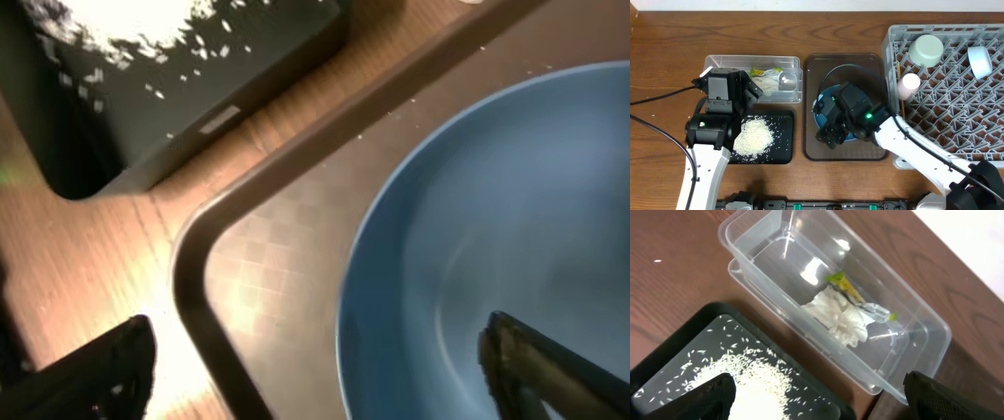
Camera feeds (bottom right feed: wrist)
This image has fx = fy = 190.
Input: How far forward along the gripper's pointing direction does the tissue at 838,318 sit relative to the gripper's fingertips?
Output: Approximately 19.5 cm
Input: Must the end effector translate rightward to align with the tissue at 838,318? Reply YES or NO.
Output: YES
